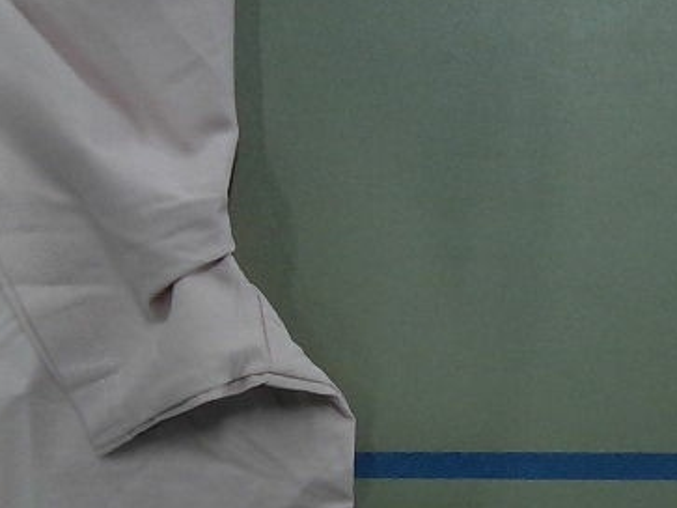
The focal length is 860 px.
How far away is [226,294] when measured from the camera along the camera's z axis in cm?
30.7

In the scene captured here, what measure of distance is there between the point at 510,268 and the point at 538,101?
0.202 ft

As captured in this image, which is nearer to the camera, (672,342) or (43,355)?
(672,342)

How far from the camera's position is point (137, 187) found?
0.321m

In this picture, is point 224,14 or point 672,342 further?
point 224,14

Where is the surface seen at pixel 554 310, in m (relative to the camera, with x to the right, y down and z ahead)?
(0.079, 0.021, 0.307)

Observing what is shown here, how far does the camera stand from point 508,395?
30.7 cm

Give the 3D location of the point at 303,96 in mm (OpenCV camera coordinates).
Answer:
(-13, -58, 324)

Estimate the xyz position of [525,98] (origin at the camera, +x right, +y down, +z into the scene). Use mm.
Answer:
(68, -57, 315)

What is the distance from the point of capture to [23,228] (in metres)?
0.329

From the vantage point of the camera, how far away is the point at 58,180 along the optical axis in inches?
12.94

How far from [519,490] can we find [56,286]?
0.184m

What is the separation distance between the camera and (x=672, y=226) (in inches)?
12.01

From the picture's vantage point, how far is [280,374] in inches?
11.67

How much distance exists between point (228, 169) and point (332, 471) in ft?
0.379

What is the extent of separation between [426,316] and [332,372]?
4.0cm

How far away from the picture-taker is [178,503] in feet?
1.029

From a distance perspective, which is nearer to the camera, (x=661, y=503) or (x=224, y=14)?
(x=661, y=503)

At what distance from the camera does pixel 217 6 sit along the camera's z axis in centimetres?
32.9

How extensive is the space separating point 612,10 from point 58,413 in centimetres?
24.9

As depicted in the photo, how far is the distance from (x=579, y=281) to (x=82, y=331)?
0.594 feet
